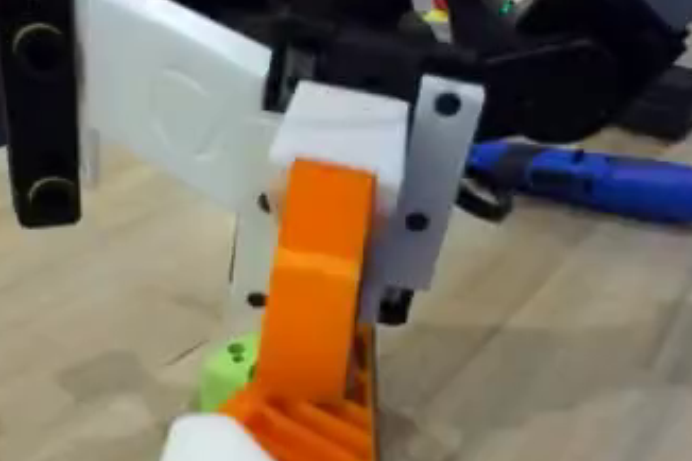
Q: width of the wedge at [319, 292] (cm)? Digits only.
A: 1.8
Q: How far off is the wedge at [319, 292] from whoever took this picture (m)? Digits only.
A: 0.155
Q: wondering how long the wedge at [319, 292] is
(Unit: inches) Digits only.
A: 2.0
